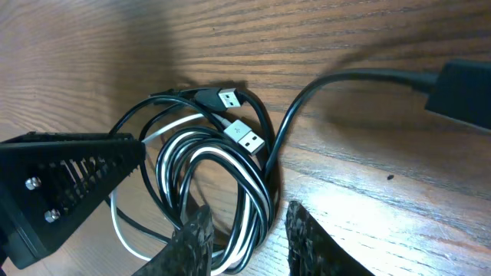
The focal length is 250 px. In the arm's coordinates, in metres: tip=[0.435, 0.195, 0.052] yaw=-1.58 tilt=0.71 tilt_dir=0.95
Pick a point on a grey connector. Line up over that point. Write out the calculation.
Grey connector: at (238, 131)
Where the gripper would land: (303, 194)
Error right in the image ≈ -0.040 m
Error up in the image ≈ 0.036 m
Image right, in the arm's axes = (cos(yaw), sin(yaw)) = (cos(-1.58), sin(-1.58)) = (-0.009, -1.000)
Image up, in the arm's axes = (-sin(yaw), cos(yaw)) = (1.000, -0.009)
Move = error right × image right + error up × image up = -0.040 × (-0.009, -1.000) + 0.036 × (1.000, -0.009) = (0.036, 0.040) m
New position = tip + move = (0.435, 0.195) + (0.036, 0.040) = (0.471, 0.235) m
Length of the move = √(0.036² + 0.040²) = 0.054 m
Lined up before moving (within 0.02 m)? 0.054 ≥ 0.02, so no
